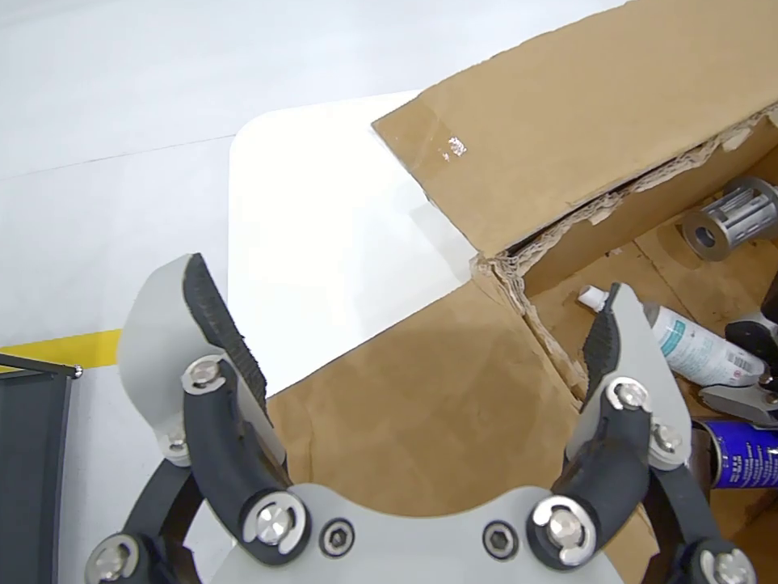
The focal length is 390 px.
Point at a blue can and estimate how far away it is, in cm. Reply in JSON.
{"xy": [747, 457], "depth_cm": 23.0}
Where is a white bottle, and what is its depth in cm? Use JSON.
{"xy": [697, 353], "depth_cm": 26.8}
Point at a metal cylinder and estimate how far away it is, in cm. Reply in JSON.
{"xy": [750, 208], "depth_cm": 29.1}
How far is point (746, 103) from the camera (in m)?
0.19
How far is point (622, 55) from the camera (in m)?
0.21
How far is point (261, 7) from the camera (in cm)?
146.7
